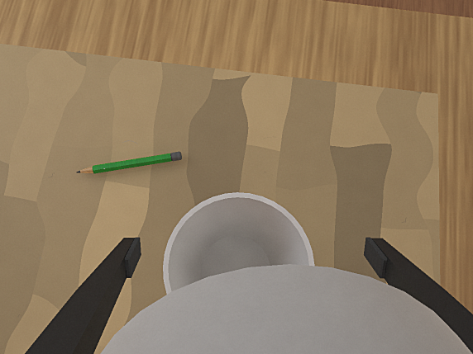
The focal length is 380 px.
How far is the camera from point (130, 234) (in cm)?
30.8

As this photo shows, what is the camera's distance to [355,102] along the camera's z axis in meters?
0.344

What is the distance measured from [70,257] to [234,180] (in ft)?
0.480

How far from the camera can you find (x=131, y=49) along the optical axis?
1.162 feet

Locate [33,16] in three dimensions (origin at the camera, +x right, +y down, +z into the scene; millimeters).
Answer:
(-194, -153, 362)

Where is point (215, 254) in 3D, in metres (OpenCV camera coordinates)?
(-0.017, 0.062, 0.301)

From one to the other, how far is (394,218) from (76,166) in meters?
0.269

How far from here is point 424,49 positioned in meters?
0.360

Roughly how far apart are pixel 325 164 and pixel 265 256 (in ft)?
0.308

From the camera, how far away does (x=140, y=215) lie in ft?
1.025

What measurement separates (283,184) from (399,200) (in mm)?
97

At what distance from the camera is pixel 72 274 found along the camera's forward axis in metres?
0.299

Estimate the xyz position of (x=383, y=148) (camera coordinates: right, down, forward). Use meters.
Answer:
(0.126, -0.024, 0.333)

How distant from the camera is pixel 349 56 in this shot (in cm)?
35.7

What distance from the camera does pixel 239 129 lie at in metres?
0.335

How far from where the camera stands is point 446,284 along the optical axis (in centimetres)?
30.4
